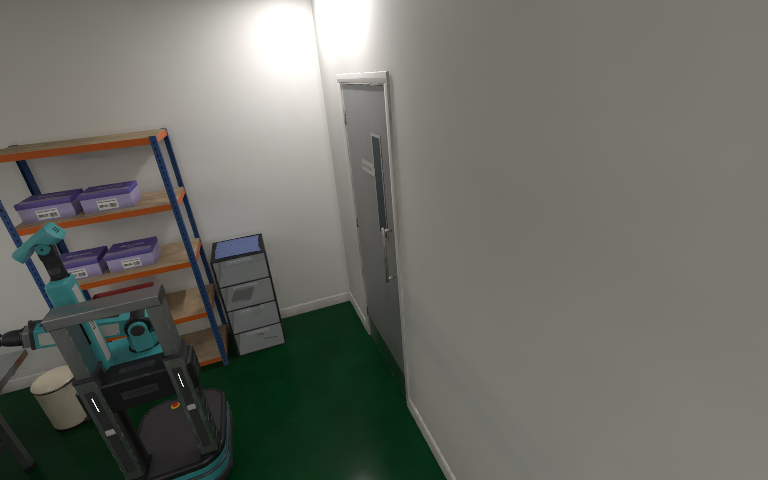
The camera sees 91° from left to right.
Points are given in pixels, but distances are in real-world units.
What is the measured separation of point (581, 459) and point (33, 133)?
336.8cm

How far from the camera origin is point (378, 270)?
2.526 meters

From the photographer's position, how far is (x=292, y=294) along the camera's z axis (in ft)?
11.465

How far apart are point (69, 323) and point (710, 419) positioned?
204.4 cm

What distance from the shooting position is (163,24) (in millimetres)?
2448

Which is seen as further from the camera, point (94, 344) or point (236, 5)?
point (236, 5)

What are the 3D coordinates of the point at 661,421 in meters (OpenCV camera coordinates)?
(0.548, 0.358, 0.742)

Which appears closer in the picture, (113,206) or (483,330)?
(483,330)

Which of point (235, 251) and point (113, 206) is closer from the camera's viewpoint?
point (113, 206)

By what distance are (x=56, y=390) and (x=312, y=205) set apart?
83.67 inches

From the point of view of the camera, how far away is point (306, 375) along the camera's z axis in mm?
2844

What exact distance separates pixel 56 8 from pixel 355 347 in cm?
296.8

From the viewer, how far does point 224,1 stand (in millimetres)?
2516

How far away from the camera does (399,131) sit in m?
1.672

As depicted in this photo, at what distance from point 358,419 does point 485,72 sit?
86.91 inches

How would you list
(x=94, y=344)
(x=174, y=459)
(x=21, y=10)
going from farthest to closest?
(x=21, y=10)
(x=174, y=459)
(x=94, y=344)

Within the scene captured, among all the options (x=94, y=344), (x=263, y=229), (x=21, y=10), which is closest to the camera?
(x=94, y=344)

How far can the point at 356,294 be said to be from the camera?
3.423 metres

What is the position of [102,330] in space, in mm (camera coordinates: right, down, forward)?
(-1341, 431, 1791)

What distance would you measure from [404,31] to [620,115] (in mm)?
989

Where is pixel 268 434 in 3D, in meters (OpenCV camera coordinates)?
(-0.737, 1.241, 2.400)

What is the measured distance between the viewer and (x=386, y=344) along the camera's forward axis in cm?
276.1

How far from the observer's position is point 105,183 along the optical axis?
265.7 cm
